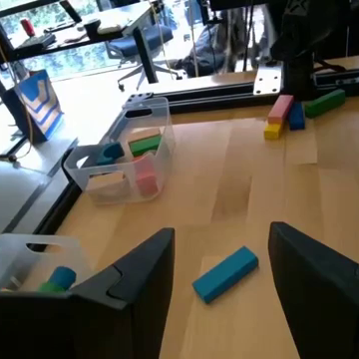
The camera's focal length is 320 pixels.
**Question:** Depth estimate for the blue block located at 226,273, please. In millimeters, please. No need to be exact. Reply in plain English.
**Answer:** Looking through the camera, the blue block located at 226,273 is about 353 mm away.

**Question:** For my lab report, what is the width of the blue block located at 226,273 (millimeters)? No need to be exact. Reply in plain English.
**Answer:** A grasp on the blue block located at 226,273 requires a jaw opening of about 28 mm.

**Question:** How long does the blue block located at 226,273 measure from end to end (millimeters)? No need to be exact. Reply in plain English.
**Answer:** Lengthwise, the blue block located at 226,273 comes in at around 76 mm.

